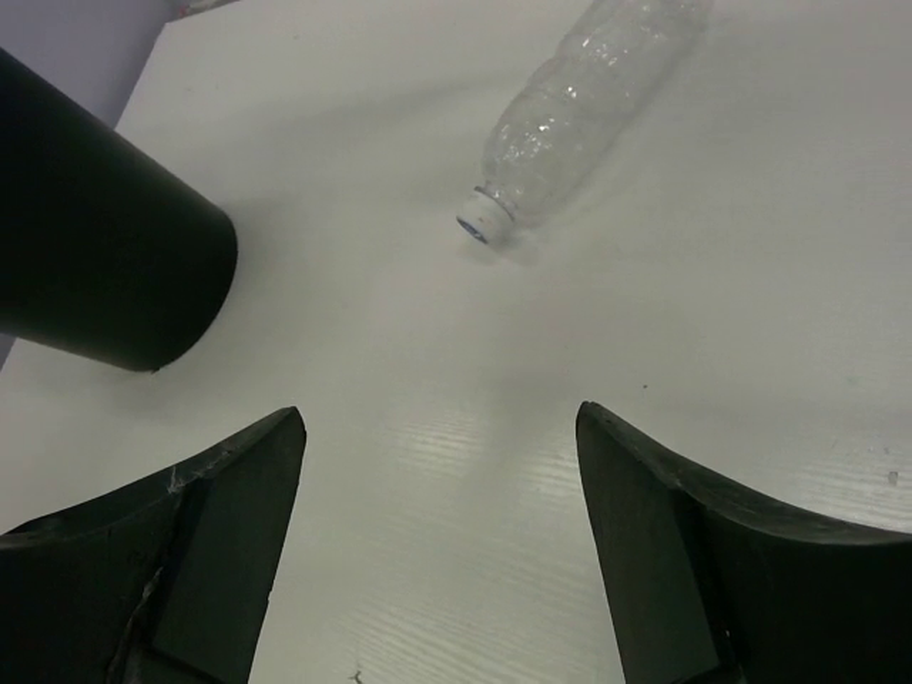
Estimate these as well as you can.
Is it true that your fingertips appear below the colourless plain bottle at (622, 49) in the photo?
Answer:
yes
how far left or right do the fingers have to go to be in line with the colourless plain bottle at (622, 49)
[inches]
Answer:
4.1 right
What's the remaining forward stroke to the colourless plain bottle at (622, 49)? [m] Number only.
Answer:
0.270
